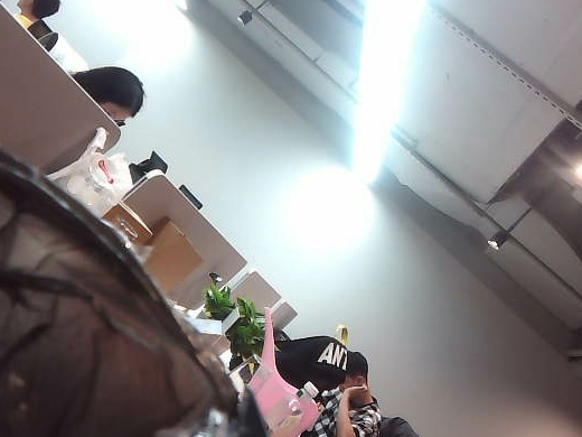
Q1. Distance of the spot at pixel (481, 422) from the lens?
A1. about 4439 millimeters

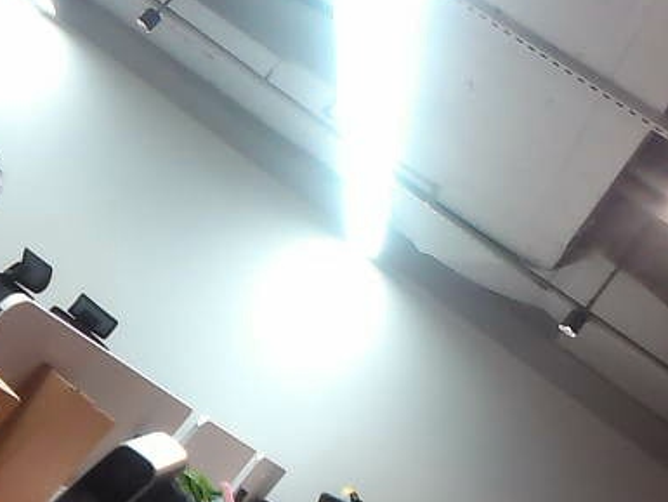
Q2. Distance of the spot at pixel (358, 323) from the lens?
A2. about 4890 millimeters

